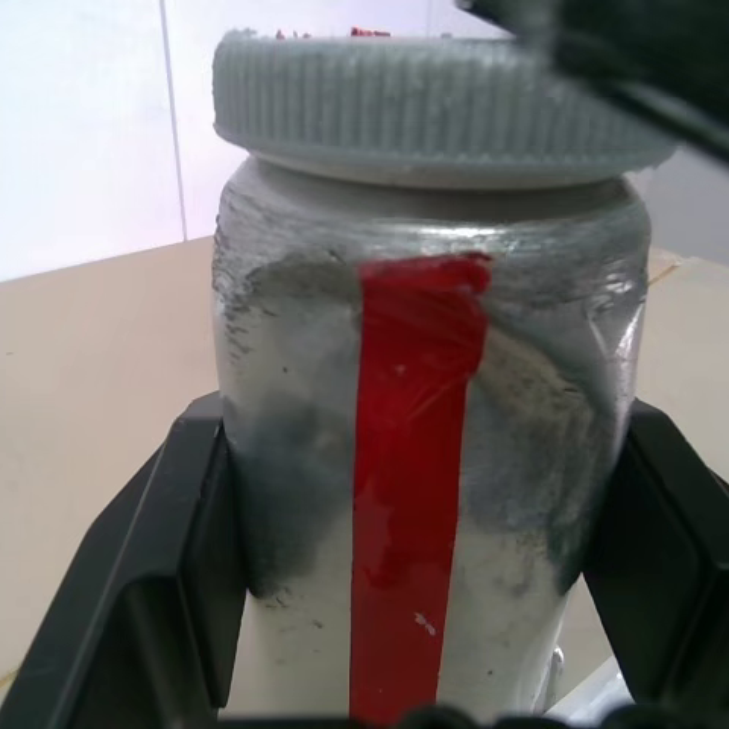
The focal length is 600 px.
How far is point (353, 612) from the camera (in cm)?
7.2
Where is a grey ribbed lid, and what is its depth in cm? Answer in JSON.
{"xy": [561, 140], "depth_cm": 5.3}
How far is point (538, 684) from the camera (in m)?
0.088
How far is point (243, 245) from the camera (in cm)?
6.1
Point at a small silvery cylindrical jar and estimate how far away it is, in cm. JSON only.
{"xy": [432, 239], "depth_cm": 5.5}
